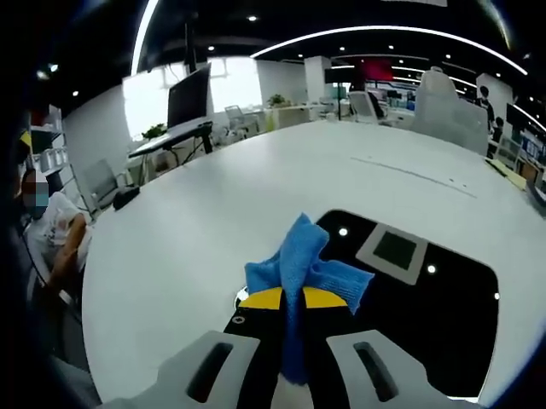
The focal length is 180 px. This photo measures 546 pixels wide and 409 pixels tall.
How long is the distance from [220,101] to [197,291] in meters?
5.060

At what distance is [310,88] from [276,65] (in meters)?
1.380

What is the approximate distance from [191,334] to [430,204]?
0.320 m

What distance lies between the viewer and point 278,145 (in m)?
0.521

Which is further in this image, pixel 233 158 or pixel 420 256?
pixel 233 158

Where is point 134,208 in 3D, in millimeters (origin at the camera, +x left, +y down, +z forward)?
(351, -3, 311)

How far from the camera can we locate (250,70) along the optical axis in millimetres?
4065

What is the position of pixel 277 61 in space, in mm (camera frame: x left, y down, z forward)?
(235, -4874, 4450)

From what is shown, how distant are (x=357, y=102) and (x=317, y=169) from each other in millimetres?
1894

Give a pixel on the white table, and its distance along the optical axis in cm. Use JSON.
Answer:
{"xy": [213, 221], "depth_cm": 22.8}

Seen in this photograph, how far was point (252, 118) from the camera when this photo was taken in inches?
156.34

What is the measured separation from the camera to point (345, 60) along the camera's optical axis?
451.5cm

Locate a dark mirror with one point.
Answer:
(426, 307)

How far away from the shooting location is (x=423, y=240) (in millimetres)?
147

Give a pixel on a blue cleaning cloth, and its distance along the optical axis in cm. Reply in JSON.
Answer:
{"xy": [308, 264], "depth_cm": 11.9}

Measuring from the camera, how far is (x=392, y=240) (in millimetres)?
156

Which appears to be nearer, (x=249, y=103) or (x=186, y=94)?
(x=186, y=94)

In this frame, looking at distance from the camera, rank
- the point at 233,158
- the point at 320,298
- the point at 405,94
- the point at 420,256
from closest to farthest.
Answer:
the point at 320,298 < the point at 420,256 < the point at 233,158 < the point at 405,94

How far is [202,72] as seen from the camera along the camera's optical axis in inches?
19.22

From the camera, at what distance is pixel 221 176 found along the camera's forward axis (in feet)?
1.196
